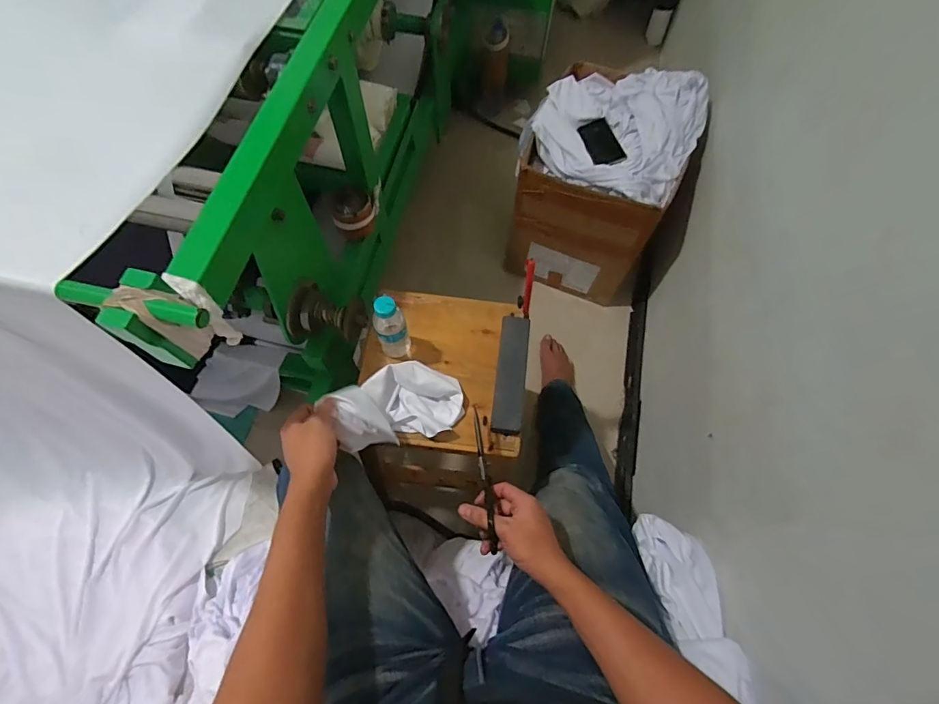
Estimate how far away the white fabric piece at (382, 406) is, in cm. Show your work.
Edge pixels: (337, 436), (460, 385)
Physical size ≈ 20.5 cm
Size in pixels = √((460 − 337)² + (436 − 385)²) = 133 px
Focal length ≈ 450 px
Depth = focal length × physical size / size in pixels = 450 × 20.5 / 133 = 69.4 cm
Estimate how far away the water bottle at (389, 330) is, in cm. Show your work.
Edge pixels: (379, 296), (403, 358)
Physical size ≈ 10.7 cm
Size in pixels = √((403 − 379)² + (358 − 296)²) = 66 px
Depth = focal length × physical size / size in pixels = 450 × 10.7 / 66 = 73.0 cm
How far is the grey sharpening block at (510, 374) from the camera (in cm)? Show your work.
Edge pixels: (518, 316), (504, 435)
Physical size ≈ 19.9 cm
Size in pixels = √((518 − 504)² + (435 − 316)²) = 120 px
Depth = focal length × physical size / size in pixels = 450 × 19.9 / 120 = 74.6 cm
